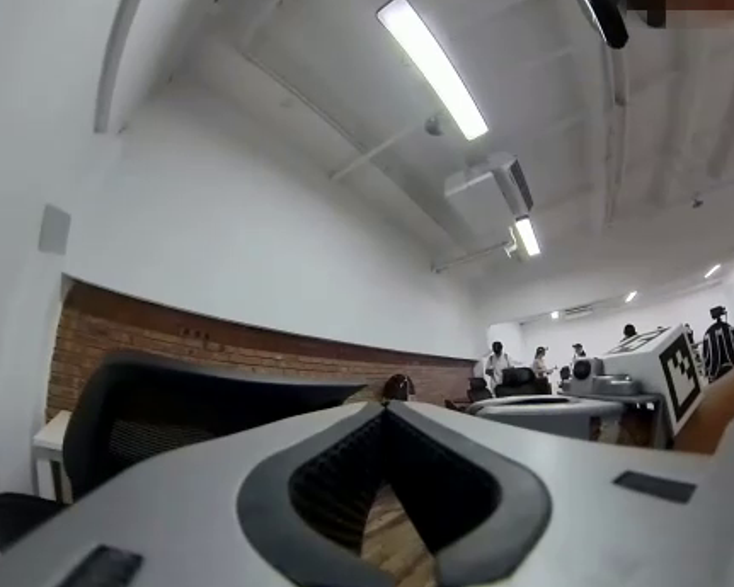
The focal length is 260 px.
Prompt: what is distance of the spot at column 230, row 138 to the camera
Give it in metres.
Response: 1.82

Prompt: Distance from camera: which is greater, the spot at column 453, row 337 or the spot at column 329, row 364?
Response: spot at column 453, row 337

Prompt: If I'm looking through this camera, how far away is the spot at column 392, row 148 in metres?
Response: 2.64

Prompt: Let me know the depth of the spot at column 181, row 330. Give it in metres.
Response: 1.48

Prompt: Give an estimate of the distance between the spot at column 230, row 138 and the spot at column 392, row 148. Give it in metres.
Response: 1.71

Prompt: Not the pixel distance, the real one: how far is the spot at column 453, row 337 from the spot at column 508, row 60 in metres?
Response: 4.02

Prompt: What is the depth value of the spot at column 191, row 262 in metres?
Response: 1.52

